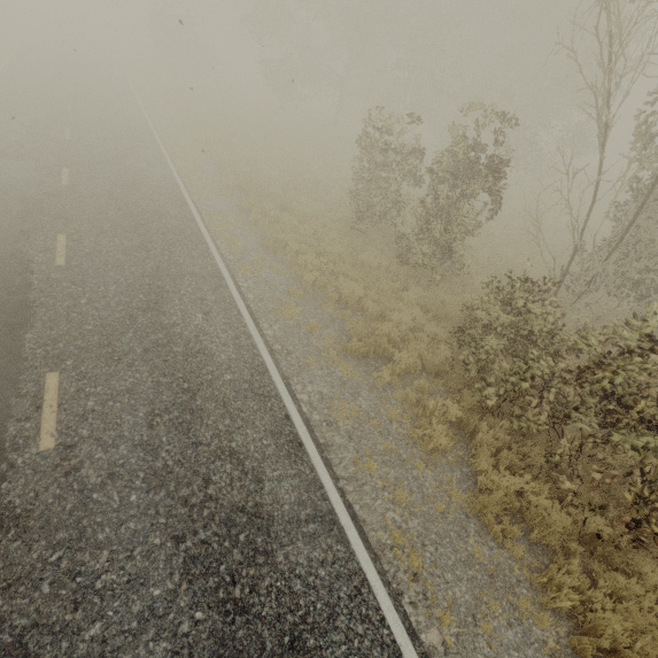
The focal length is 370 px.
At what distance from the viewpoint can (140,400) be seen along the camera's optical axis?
19.2ft

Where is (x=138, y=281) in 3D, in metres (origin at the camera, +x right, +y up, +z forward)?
(-4.39, 1.07, 8.35)

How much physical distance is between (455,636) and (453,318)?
7.43 m

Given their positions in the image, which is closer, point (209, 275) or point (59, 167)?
point (209, 275)

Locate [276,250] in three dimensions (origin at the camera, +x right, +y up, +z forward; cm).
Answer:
(-169, 245, 1167)

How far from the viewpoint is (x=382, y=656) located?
407 centimetres

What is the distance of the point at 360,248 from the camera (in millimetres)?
12533

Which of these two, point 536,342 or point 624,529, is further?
point 536,342

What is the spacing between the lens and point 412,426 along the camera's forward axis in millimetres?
7018

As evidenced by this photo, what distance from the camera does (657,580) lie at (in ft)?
17.7

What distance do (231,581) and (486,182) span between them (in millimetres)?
9700

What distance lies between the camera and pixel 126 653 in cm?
350

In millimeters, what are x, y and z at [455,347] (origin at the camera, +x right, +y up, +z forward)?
(3203, -485, 9453)

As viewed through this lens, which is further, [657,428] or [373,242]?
[373,242]

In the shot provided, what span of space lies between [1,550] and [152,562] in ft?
5.26

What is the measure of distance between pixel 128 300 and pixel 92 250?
2.28 metres

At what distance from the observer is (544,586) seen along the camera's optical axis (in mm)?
5324

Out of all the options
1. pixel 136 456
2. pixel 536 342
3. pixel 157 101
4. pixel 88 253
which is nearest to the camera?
pixel 136 456

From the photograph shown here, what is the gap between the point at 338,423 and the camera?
6739mm

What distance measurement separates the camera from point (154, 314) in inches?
300

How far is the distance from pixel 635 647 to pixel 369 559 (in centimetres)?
347

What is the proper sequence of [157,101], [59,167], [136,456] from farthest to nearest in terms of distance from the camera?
[157,101] > [59,167] > [136,456]
